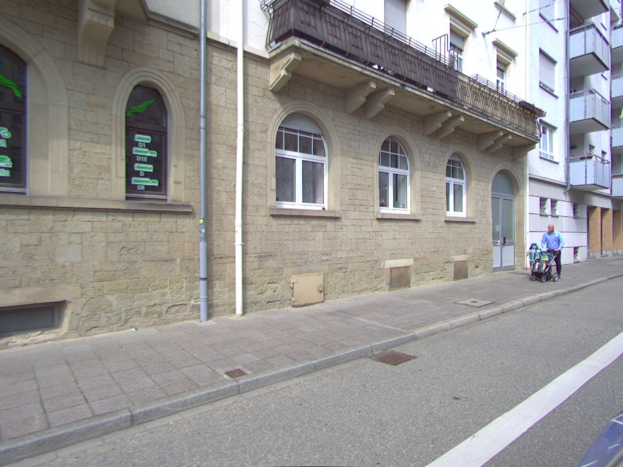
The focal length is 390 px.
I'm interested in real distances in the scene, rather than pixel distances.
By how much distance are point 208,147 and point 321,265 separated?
3160 millimetres

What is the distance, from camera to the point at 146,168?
19.9 feet

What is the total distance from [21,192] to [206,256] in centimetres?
256

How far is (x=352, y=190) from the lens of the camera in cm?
858

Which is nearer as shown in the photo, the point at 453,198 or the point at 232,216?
the point at 232,216

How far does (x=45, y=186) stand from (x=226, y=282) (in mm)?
2871

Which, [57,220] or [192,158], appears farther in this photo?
[192,158]

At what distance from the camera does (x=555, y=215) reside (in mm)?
16420

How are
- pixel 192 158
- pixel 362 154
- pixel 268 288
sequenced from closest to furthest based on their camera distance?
pixel 192 158 → pixel 268 288 → pixel 362 154

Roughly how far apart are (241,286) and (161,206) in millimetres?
1848

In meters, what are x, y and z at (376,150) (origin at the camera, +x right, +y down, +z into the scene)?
(1.54, -1.89, 9.10)

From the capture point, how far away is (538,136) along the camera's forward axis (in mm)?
15319

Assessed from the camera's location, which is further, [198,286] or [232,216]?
[232,216]

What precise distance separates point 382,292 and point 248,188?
413cm

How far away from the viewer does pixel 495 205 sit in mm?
13472

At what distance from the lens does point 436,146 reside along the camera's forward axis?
35.2 ft

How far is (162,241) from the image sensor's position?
593 centimetres

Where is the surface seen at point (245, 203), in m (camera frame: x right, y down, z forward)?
(-1.16, -0.51, 6.84)

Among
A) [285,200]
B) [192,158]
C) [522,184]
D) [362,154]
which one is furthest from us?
[522,184]

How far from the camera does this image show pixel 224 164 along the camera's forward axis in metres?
6.59

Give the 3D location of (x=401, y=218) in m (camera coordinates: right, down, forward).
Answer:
(2.25, -0.35, 9.66)

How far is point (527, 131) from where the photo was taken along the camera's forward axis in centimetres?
1361

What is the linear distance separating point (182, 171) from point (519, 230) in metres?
13.0
